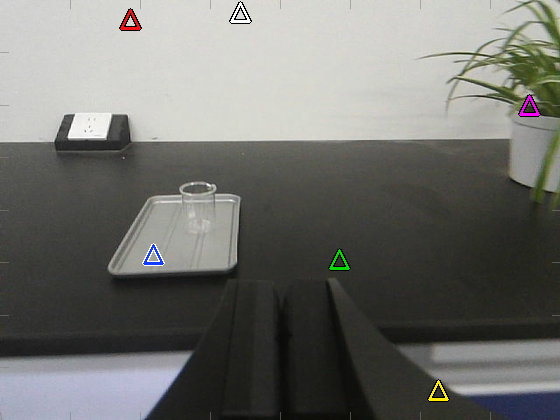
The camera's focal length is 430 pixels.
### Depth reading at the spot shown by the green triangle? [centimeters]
~54.1 centimeters

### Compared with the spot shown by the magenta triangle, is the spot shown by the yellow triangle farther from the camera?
no

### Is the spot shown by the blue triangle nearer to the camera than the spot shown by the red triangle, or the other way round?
the spot shown by the blue triangle

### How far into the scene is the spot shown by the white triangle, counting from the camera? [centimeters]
~101.1 centimeters

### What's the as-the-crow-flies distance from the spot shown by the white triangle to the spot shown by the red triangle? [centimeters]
~25.0 centimeters

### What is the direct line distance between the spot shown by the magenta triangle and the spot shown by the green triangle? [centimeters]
~46.6 centimeters

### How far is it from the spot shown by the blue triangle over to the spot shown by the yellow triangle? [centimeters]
~50.4 centimeters

